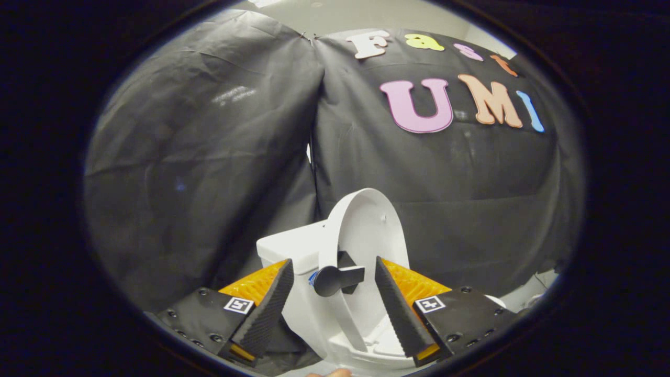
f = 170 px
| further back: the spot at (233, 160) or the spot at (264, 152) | the spot at (264, 152) |
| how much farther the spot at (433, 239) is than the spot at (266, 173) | 12.5 centimetres |
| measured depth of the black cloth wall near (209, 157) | 32.4 centimetres |
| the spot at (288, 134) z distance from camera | 54.6 centimetres |
